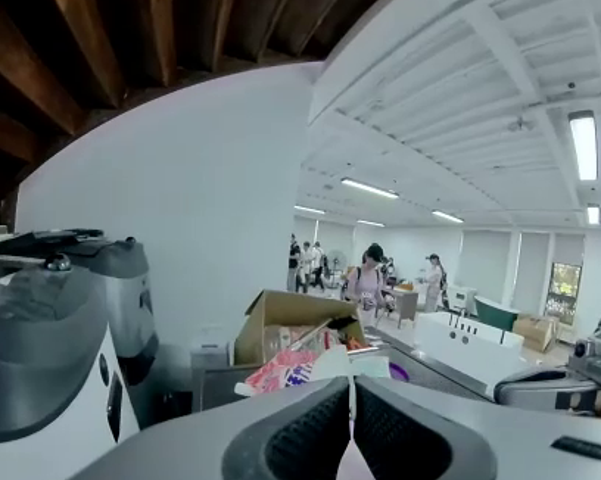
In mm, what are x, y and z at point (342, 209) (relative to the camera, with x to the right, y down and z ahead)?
(935, -698, 4985)

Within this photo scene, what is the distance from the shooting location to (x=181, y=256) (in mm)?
1231

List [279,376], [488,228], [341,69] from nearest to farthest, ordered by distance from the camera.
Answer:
[279,376]
[341,69]
[488,228]

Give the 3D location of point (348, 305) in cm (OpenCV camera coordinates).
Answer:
(25.3, 35.5, 114.2)

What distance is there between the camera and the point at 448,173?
2940 millimetres

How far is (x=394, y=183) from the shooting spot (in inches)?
151.20

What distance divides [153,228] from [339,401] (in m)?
1.37

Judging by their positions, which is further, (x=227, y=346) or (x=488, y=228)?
(x=488, y=228)

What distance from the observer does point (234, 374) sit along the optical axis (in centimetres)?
44.1

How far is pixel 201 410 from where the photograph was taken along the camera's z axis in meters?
0.32

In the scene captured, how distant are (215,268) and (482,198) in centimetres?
447.7

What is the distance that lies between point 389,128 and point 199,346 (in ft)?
8.89

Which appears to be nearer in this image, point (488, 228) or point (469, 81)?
point (469, 81)

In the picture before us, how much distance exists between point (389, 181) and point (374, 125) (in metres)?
1.65

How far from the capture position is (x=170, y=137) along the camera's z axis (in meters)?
1.17

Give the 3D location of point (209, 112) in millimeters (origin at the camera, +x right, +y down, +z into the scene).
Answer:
(-549, -748, 1239)

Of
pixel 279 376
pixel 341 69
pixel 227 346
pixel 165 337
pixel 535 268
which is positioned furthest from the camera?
pixel 535 268

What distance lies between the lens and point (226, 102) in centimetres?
126.5

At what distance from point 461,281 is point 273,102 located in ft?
18.46

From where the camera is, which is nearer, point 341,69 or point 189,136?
point 189,136

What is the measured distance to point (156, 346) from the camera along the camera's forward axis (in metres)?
0.96

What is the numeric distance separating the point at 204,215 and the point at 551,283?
584.3cm

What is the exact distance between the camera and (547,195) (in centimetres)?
228.8
